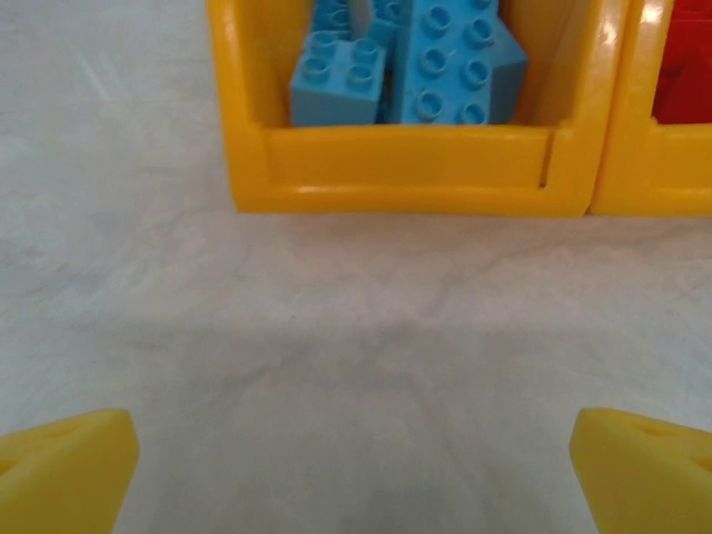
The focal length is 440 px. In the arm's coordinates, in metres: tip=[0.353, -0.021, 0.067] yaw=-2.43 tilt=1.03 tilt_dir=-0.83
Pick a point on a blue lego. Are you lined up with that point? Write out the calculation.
Blue lego: pixel (337, 80)
Where the gripper would land if lowered straight down: (361, 468)
Error right in the image ~ -0.004 m
Error up in the image ~ 0.121 m
Image right, in the arm's axes = (cos(yaw), sin(yaw)) = (cos(-2.43), sin(-2.43)) = (-0.757, -0.653)
Image up, in the arm's axes = (-sin(yaw), cos(yaw)) = (0.653, -0.757)
Move = error right * image right + error up * image up = -0.004 * (-0.757, -0.653) + 0.121 * (0.653, -0.757) = (0.082, -0.089) m
Target = tip + move = (0.353, -0.021) + (0.082, -0.089) = (0.435, -0.110) m
Distance to move = sqrt(0.082**2 + (-0.089)**2) = 0.121 m
Lined up (within 0.02 m)? 0.121 >= 0.02, so no
